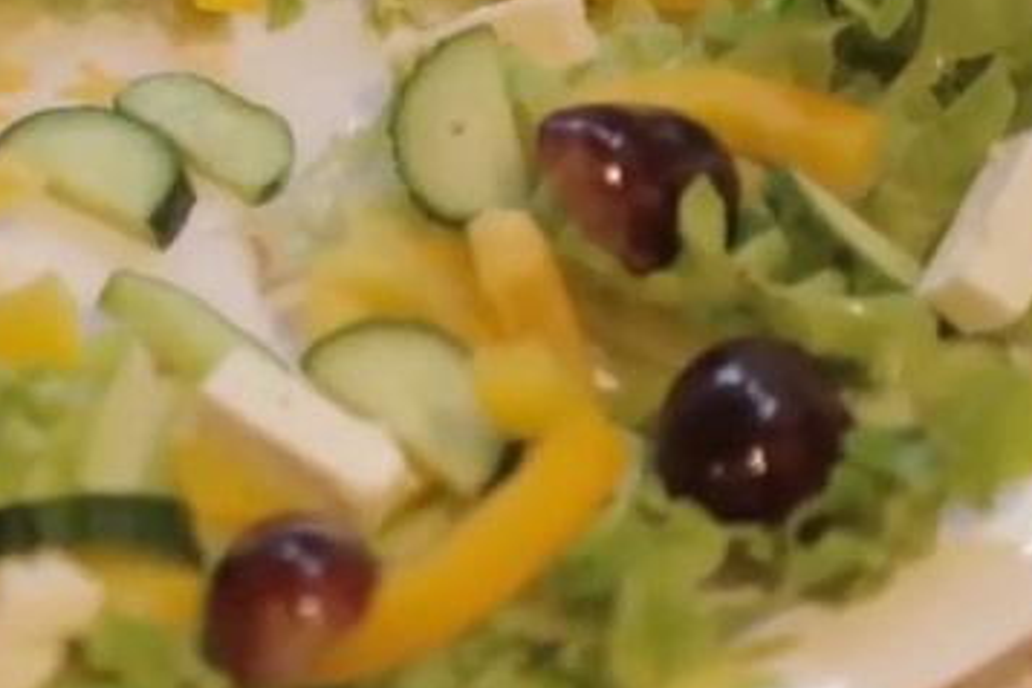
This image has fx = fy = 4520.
How wide must the gripper open to fit around the cheese cube @ (304, 437)?

1.1 centimetres

Guess the length of the cheese cube @ (304, 437).

2.8 centimetres

How far off is the cheese cube @ (304, 437) from whoever took this picture?

54.9 centimetres

